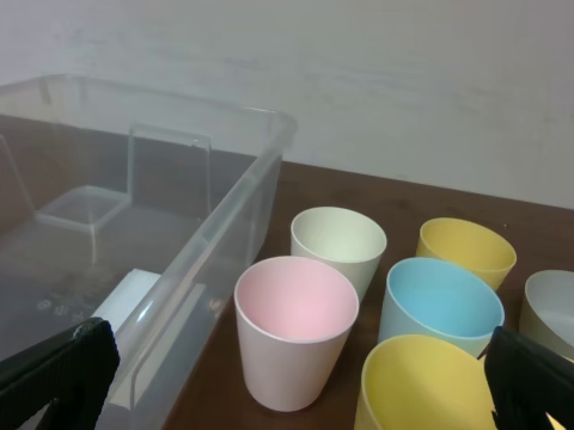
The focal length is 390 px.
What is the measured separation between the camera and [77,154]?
17.43 inches

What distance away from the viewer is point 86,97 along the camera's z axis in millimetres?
415

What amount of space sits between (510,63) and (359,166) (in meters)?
0.248

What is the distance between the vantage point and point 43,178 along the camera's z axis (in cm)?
41.2

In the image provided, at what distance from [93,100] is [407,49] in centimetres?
39.9

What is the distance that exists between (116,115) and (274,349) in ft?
1.054

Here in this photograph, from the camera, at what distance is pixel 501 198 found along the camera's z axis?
59.6 centimetres

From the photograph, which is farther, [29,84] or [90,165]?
[90,165]

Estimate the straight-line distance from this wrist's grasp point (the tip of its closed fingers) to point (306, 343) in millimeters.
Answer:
120

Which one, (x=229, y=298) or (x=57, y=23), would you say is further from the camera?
(x=57, y=23)

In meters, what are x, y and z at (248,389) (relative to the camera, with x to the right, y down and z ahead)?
(-0.027, 0.124, 0.274)

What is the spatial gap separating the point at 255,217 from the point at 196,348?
12.2cm

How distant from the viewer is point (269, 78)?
573mm

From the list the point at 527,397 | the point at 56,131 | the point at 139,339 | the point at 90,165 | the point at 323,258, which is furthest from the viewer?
the point at 90,165

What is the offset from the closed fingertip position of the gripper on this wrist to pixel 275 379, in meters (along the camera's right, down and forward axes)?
(-0.009, 0.066, 0.142)

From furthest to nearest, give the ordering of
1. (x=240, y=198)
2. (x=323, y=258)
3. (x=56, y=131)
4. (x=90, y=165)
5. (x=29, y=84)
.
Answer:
(x=90, y=165)
(x=56, y=131)
(x=29, y=84)
(x=323, y=258)
(x=240, y=198)

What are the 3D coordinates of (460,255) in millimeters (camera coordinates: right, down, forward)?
(160, 37, 351)

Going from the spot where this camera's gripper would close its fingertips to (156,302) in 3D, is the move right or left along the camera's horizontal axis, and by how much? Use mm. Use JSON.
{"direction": "left", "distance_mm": 58}

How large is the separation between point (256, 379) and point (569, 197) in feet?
1.901

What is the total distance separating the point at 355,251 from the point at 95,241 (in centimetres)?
25.7

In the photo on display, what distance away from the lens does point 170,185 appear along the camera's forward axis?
0.437 meters

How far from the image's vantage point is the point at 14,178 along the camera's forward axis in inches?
14.89

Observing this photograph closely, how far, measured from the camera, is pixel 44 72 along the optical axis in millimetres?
627

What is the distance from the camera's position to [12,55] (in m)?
0.621

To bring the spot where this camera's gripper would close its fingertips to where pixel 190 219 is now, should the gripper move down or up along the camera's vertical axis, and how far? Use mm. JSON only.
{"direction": "up", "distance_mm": 30}

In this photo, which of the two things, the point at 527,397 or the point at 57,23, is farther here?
the point at 57,23

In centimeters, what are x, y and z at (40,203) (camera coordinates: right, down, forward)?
(-26.1, -1.2, 41.4)
